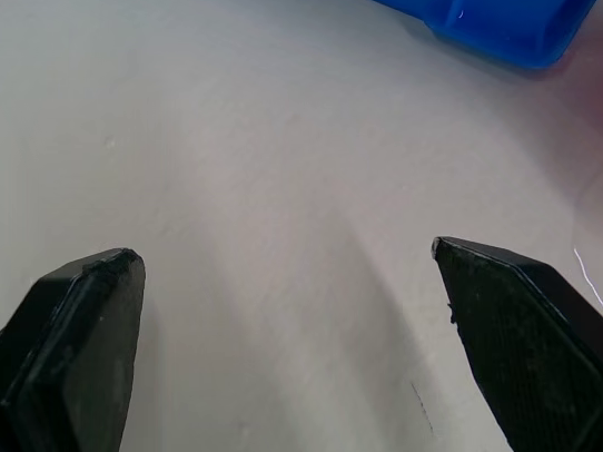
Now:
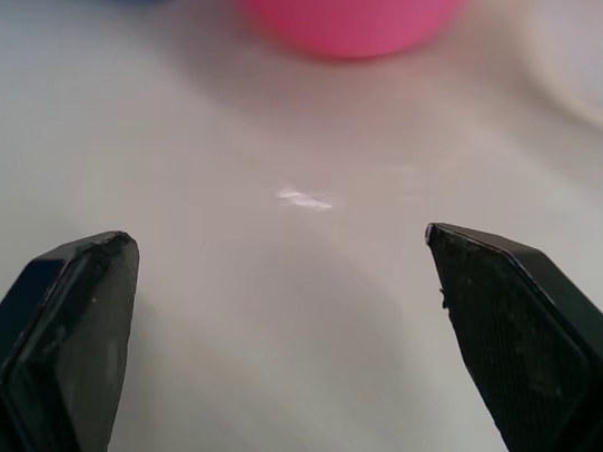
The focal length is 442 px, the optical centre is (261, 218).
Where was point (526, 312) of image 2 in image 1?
on the gripper
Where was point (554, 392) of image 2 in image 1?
on the gripper
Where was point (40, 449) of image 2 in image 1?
on the gripper
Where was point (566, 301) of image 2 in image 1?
on the gripper
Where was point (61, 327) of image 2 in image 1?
on the gripper
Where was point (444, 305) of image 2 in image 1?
on the gripper
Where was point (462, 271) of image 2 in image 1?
on the gripper
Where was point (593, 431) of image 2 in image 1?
on the gripper
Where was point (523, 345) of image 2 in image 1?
on the gripper
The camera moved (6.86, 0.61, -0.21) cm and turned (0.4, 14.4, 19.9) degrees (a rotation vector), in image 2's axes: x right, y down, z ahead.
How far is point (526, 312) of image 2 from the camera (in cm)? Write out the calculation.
Same point in image 1: it moves with the camera, so can't triangulate
Depth ≈ 6.6 cm
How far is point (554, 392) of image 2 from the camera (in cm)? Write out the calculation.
Same point in image 1: it moves with the camera, so can't triangulate
Depth ≈ 6.1 cm
